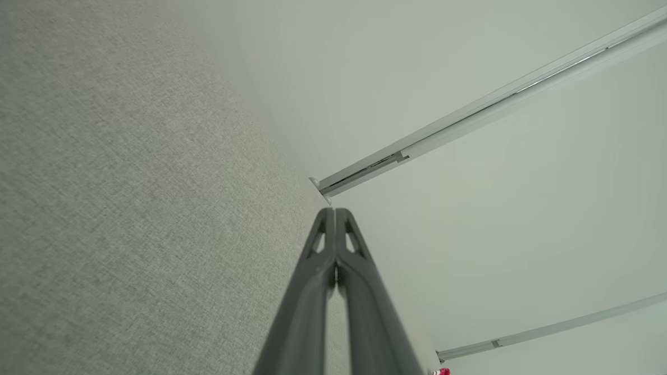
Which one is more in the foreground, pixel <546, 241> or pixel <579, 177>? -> Of pixel <546, 241> and pixel <579, 177>, the one in front from the camera's view is pixel <579, 177>.
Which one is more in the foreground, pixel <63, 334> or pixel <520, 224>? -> Of pixel <63, 334> and pixel <520, 224>, the one in front from the camera's view is pixel <63, 334>.
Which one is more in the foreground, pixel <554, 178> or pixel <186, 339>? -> Of pixel <554, 178> and pixel <186, 339>, the one in front from the camera's view is pixel <186, 339>.
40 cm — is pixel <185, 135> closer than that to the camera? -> Yes
